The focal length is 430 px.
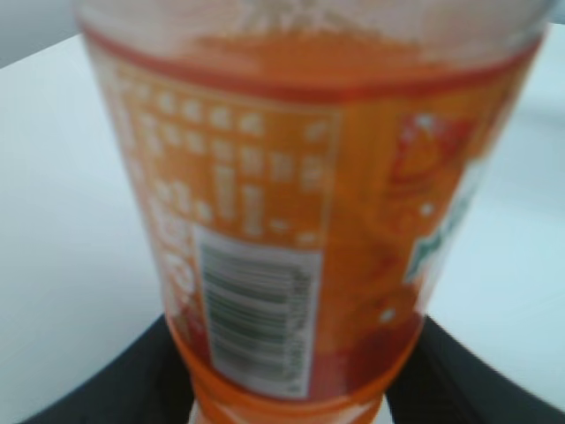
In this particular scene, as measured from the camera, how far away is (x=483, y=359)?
18.6 centimetres

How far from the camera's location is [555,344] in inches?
7.58

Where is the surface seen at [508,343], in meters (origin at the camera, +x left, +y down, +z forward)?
(-0.100, 0.064, 0.193)

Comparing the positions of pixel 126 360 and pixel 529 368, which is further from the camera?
pixel 529 368

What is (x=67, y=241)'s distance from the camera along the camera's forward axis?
0.234 meters

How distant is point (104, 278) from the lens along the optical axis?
0.215 metres

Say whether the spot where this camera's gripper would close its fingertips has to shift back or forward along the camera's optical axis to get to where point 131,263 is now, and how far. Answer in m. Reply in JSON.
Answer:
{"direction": "forward", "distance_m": 0.104}

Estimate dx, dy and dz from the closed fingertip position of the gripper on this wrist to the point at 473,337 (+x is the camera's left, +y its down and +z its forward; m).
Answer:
(-0.082, 0.027, 0.075)

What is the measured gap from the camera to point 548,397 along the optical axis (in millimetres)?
174

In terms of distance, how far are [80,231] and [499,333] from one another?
0.216 metres

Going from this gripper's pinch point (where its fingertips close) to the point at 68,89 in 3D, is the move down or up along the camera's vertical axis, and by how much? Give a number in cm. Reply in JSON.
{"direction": "up", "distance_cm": 12.7}

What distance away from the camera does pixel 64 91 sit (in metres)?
0.368

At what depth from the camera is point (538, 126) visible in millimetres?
334

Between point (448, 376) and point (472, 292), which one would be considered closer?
point (448, 376)

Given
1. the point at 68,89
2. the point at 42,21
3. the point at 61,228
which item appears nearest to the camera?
the point at 61,228

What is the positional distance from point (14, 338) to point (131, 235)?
7.3 cm

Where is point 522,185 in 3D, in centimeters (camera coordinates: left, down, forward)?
(-15.2, -0.7, 27.8)

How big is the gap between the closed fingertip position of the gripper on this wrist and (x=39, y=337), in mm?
131

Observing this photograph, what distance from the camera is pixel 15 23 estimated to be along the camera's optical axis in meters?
0.483

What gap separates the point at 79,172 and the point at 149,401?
237mm

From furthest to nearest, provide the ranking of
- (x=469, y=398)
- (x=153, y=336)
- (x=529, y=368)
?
1. (x=529, y=368)
2. (x=153, y=336)
3. (x=469, y=398)

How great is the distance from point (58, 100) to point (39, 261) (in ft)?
0.599

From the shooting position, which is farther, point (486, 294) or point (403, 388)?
point (486, 294)

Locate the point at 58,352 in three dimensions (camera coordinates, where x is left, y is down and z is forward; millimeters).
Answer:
(94, 65, 184)

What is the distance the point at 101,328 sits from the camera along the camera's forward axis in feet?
0.636

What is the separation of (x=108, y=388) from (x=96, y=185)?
218 millimetres

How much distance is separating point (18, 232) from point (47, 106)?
0.148 meters
